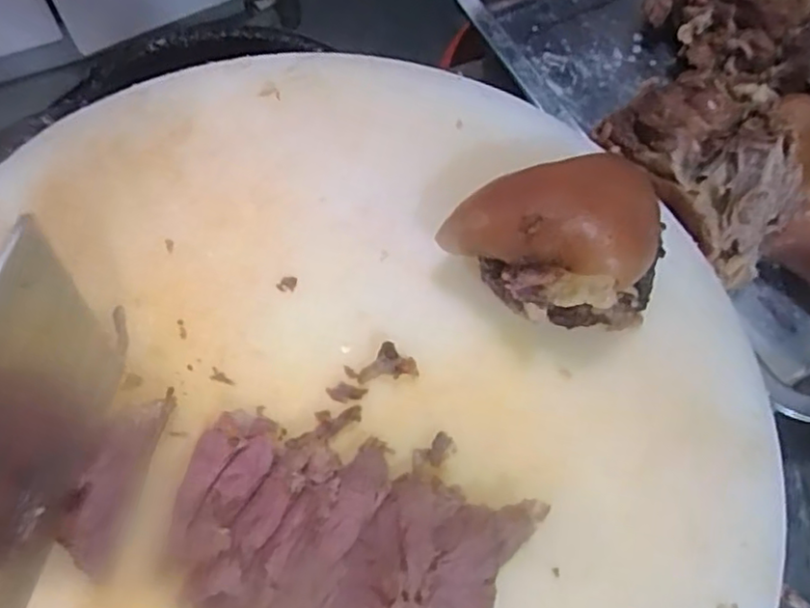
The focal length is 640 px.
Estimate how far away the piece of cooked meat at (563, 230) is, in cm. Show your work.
Edge pixels: (436, 240), (661, 240)
Physical size: about 9.4 cm
Size in the image = 661 - 436 = 225 px
Distance = focal length * physical size / size in the image = 640 * 9.4 / 225 = 26.7 cm
